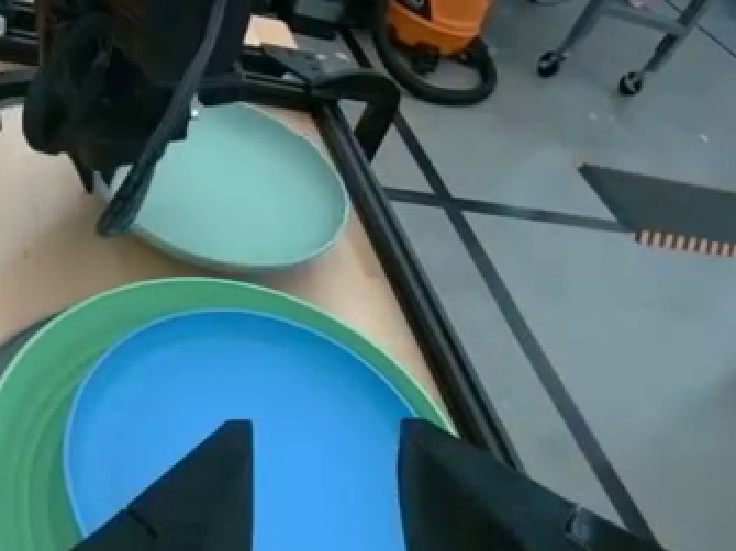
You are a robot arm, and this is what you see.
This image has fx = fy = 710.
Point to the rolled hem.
The camera can't see the rolled hem from here.
Which of pixel [666, 137] and pixel [385, 481] is the camera farther from?
Pixel [666, 137]
Does the pale mint plate located at [249, 187] or pixel [695, 547] sit farther from the camera?
Pixel [695, 547]
Which of pixel [471, 264] and the green plate located at [23, 442] is at the front, depth-wise?
The green plate located at [23, 442]
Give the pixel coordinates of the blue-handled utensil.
I can't tell, because I don't see any blue-handled utensil.
